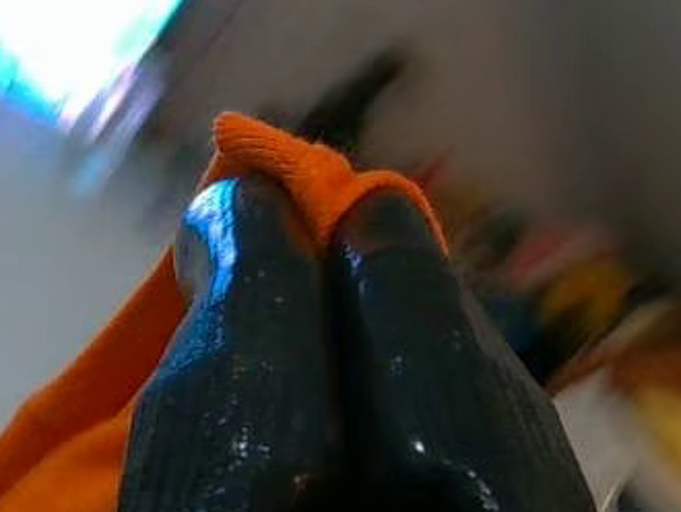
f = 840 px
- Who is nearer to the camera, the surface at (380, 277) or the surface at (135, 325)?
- The surface at (380, 277)
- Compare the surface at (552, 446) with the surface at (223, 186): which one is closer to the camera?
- The surface at (552, 446)
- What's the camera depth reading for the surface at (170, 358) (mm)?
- 66 mm
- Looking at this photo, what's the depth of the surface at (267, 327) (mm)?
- 64 mm
